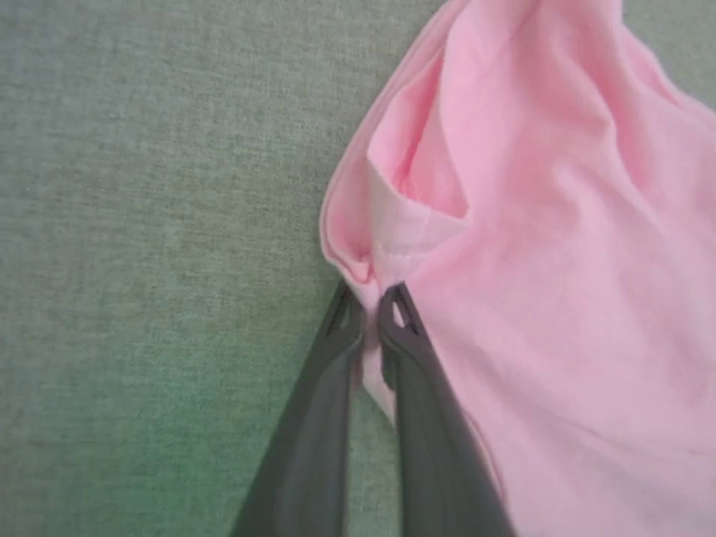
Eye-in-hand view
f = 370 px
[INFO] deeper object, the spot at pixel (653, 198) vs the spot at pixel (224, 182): the spot at pixel (653, 198)
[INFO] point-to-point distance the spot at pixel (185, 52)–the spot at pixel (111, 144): 3.6 cm
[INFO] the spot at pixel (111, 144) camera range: 10.4 cm
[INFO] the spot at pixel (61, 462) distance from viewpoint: 10.0 cm
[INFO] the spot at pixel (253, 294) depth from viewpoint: 11.1 cm
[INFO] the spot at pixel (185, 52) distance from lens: 10.9 cm
